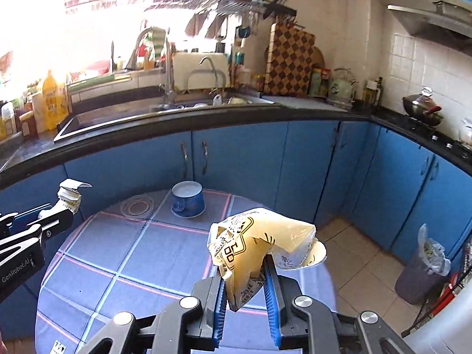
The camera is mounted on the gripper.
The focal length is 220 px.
Question: Would the robot find the blue cup narrow enough for its fingers, which open to 3.1 centimeters?
Answer: No.

Question: Should the blue cup go down or up in the frame in order to reach the lined bin at <420, 270>?
Answer: Down.

Question: If a person carried the lined bin at <420, 270> to the blue cup, would they be moving it farther from the camera or closer to the camera?
Answer: Closer.

Question: Left or right: which way does the crumpled yellow wrapper travel to reach the lined bin at <420, 270> in this shot?
Answer: Right.

Question: where is the blue cup at <188, 197> relative to the crumpled yellow wrapper at <252, 246> in camera left/right, up/down, forward/back terms?
Answer: 12.8 centimeters to the left; 3.9 centimeters up; 35.9 centimeters forward.

